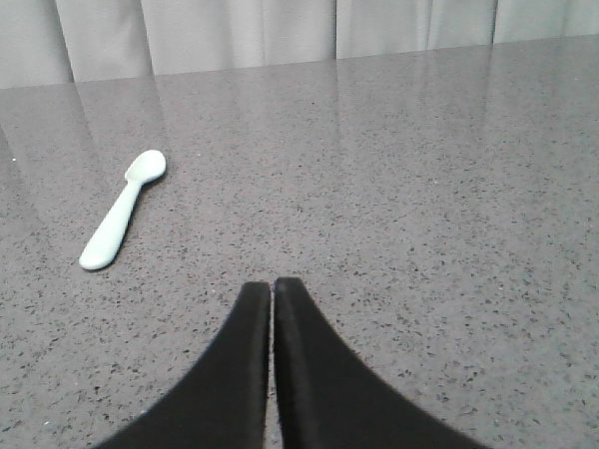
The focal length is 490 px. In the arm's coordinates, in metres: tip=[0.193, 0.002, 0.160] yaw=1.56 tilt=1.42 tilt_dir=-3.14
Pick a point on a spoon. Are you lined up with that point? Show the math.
Spoon: pixel (122, 223)
Going straight down, the gripper lands: below the picture
Error right in the picture ≈ -0.104 m
Error up in the picture ≈ 0.199 m
Picture right, in the arm's axes = (cos(yaw), sin(yaw)) = (cos(1.56), sin(1.56)) = (0.011, 1.000)
Picture up, in the arm's axes = (-sin(yaw), cos(yaw)) = (-1.000, 0.011)
Move = error right * picture right + error up * picture up = -0.104 * (0.011, 1.000) + 0.199 * (-1.000, 0.011) = (-0.200, -0.102) m
Target = tip + move = (0.193, 0.002) + (-0.200, -0.102) = (-0.007, -0.100) m
Length of the move = sqrt((-0.200)^2 + (-0.102)^2) = 0.225 m
Lined up (within 0.02 m)? 0.225 >= 0.02, so no
